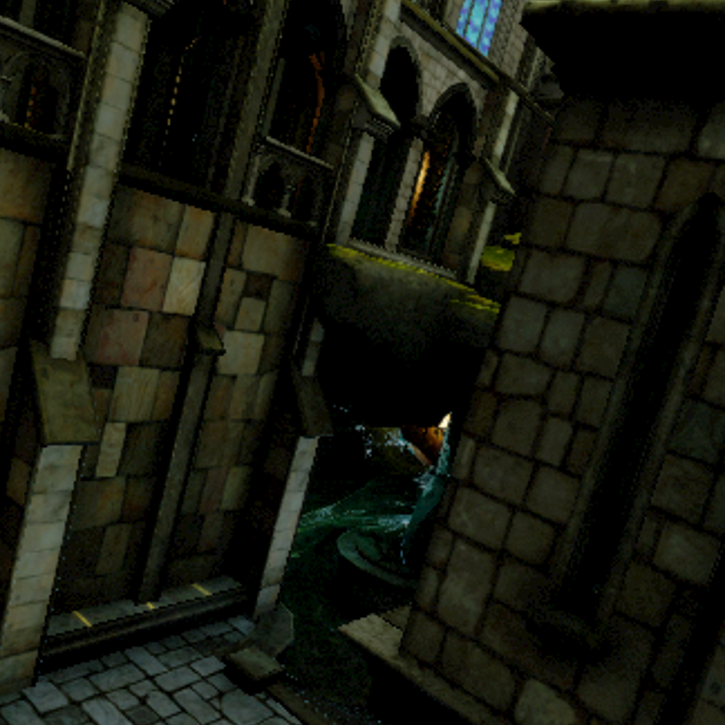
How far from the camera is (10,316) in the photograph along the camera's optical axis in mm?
10863

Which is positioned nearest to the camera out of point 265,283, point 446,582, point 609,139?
point 609,139

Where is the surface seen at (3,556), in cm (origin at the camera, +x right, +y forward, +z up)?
(-573, 1115, -310)

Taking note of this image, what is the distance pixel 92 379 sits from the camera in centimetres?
1231

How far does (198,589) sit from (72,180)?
9.14m

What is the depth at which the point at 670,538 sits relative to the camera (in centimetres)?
394

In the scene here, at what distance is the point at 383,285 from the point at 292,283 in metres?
2.01

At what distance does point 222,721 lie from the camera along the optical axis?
12.3m

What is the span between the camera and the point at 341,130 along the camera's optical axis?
15410 mm

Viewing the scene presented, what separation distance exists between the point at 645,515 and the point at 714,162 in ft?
6.42

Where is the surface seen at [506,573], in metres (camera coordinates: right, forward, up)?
(0.89, 4.47, -1.33)

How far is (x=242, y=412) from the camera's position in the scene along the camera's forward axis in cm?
1549

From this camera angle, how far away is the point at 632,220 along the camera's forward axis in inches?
164

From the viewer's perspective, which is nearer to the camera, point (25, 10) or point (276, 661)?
point (25, 10)

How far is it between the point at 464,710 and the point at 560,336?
2399mm

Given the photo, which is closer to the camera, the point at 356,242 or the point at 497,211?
the point at 356,242

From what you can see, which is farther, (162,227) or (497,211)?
(497,211)

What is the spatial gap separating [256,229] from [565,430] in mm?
11012

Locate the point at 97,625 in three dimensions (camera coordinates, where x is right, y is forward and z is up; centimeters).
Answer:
(-496, 1308, -492)

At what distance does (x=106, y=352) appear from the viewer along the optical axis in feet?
40.6

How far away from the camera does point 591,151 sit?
434 centimetres

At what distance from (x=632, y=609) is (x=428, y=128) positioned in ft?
52.5

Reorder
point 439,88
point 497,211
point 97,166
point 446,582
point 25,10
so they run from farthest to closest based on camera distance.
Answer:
point 497,211, point 439,88, point 25,10, point 97,166, point 446,582
